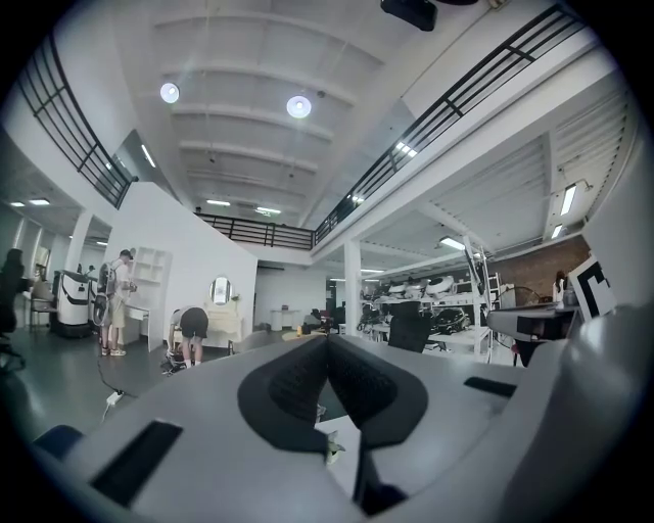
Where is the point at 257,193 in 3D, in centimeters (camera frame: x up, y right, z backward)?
(376.7, -407.8, -843.9)

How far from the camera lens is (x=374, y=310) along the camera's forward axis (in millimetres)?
2990

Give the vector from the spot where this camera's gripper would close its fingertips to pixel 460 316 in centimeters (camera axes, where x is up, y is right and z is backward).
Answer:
(-68.9, 166.4, -137.5)

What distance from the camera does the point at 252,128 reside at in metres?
4.714

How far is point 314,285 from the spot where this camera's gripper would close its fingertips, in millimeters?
7390

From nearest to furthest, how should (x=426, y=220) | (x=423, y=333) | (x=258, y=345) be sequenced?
(x=423, y=333), (x=258, y=345), (x=426, y=220)

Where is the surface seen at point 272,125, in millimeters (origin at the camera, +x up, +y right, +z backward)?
(5060, -2034, -4709)

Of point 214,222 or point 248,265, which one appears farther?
point 214,222

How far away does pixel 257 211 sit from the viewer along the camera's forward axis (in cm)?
957.6

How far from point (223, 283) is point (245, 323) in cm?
106.6

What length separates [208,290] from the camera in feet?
9.921

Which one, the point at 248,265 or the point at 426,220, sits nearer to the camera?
the point at 426,220

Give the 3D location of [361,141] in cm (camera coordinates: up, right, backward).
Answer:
(347.7, 108.3, -397.5)

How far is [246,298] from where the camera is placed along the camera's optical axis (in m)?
3.360

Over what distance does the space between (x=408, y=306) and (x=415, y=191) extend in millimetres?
1536

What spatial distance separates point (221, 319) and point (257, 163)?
22.536 ft

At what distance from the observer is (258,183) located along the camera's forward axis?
7511 millimetres

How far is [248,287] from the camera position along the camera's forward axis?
135.85 inches

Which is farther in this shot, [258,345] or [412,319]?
[258,345]

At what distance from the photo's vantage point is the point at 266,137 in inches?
205.44

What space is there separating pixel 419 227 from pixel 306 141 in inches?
219.49

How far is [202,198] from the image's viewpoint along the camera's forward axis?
26.426 ft

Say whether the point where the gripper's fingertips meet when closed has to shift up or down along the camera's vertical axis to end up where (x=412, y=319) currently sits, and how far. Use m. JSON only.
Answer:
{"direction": "down", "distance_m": 0.560}

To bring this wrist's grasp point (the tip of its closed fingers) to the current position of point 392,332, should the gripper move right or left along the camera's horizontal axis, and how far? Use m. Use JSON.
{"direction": "right", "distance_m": 0.730}

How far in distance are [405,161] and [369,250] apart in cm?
254.4

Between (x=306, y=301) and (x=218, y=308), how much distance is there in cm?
438.6

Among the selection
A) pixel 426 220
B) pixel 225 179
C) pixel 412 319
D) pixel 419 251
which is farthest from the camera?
pixel 225 179
